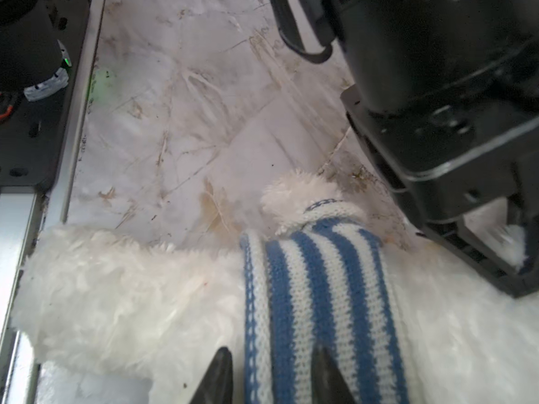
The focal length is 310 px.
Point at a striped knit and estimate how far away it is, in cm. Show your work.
Position in the image: (317, 296)
Edge pixels: (245, 343), (397, 339)
Size in the image = sqrt((397 - 245)**2 + (343 - 339)**2) = 152 px
Real size ~ 5.5 cm
Distance = focal length * real size / size in the image = 310 * 5.5 / 152 = 11.2 cm
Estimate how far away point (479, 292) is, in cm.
12.8
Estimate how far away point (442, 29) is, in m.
0.07
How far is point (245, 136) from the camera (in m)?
0.29
